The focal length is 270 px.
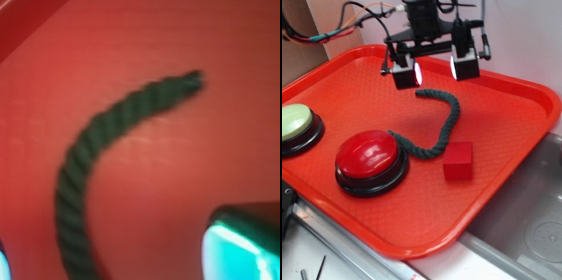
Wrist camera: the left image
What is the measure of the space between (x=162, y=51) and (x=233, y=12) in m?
0.035

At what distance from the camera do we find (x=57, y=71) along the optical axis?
10.7 centimetres

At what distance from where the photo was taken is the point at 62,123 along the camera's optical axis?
10.6cm

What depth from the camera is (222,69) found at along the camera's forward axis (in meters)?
0.114

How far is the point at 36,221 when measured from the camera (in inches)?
4.01

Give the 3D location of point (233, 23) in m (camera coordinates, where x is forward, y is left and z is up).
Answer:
(0.116, -0.039, 0.049)

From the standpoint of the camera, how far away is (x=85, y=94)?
108 millimetres

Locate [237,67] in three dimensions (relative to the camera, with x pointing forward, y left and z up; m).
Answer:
(0.115, -0.040, 0.030)

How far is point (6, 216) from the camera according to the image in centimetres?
10.1

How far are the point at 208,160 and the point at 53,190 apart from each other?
0.063 meters

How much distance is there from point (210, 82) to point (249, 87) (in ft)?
0.054

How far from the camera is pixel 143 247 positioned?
0.344 feet

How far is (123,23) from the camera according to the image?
112 millimetres

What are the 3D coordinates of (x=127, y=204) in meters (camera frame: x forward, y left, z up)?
(0.106, 0.005, -0.026)

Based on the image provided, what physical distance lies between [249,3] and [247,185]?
0.077 meters

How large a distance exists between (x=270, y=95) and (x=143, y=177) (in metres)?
0.062

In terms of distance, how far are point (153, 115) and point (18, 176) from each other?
60mm

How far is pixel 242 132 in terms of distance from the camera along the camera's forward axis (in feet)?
0.369
